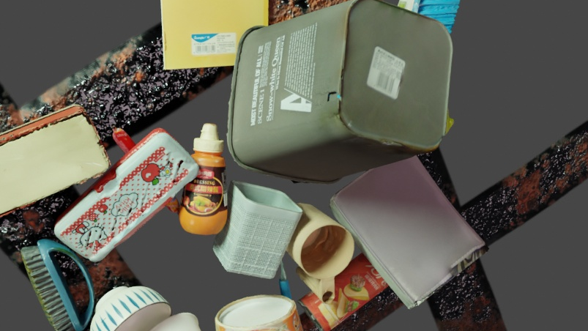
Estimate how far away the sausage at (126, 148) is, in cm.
90.4
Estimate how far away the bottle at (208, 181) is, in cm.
91.6
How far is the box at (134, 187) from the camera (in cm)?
87.8
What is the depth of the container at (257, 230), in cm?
95.2
